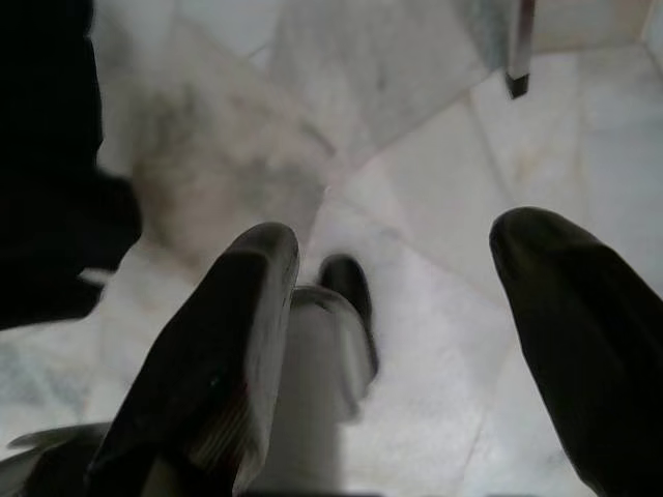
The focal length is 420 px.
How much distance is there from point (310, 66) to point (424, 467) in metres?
0.58

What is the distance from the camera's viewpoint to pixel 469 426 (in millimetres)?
585

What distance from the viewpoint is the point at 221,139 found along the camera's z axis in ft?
1.89

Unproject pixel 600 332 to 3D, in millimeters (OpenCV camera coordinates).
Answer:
(40, 13, 62)

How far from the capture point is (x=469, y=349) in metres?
0.57

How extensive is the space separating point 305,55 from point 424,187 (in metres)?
0.24

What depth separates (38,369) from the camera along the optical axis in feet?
2.04

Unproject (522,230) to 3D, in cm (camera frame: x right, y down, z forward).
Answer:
(4.1, -0.3, 8.9)

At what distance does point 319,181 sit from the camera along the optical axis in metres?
0.57

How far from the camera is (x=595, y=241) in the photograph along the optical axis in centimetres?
7.6

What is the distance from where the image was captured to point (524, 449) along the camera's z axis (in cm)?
58.5

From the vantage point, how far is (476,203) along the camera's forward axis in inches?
21.97

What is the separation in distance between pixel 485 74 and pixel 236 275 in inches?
22.40

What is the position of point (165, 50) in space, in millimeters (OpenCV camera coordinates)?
(-233, -271, 580)

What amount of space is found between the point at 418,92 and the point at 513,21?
0.14 meters

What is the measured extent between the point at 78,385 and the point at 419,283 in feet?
1.72

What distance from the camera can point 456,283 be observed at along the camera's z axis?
56.8 cm

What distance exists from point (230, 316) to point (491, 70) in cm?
58.1
